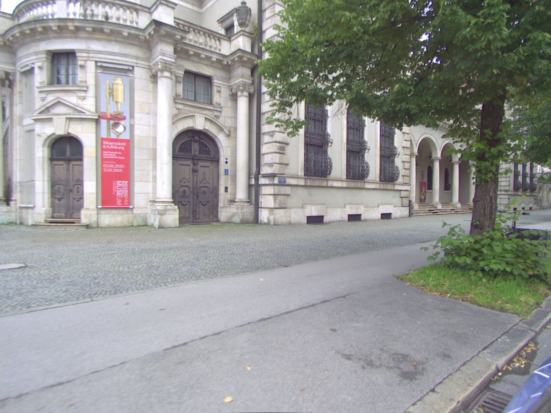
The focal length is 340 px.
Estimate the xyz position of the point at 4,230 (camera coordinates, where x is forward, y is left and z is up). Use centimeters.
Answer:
(1146, 918, -79)

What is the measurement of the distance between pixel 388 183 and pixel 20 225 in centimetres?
1796

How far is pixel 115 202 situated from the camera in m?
12.8

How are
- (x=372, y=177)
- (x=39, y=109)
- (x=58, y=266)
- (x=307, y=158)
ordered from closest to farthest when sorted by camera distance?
(x=58, y=266), (x=39, y=109), (x=307, y=158), (x=372, y=177)

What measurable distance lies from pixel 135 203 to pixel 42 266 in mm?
6686

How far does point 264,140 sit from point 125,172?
5808 mm

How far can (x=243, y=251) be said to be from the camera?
8.65 meters

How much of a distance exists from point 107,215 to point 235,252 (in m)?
6.85

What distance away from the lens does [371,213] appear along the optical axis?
1903cm

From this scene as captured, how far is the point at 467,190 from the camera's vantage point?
124ft

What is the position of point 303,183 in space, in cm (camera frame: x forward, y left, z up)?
(1558, -129, 99)

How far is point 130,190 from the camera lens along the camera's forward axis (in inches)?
514

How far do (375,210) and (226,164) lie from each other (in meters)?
8.93

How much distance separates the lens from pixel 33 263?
687 cm

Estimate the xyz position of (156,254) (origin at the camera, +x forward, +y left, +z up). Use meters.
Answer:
(7.84, 2.74, -1.07)

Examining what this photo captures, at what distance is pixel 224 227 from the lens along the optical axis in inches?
530

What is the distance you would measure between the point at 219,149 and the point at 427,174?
25.3 m

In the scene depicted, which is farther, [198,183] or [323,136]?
[323,136]

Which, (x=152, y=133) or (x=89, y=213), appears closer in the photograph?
(x=89, y=213)

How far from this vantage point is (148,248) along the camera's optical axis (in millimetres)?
8682

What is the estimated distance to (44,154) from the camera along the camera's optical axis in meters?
12.7

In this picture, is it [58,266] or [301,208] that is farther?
[301,208]

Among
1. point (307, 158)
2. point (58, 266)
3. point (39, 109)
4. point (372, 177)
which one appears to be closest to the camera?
point (58, 266)
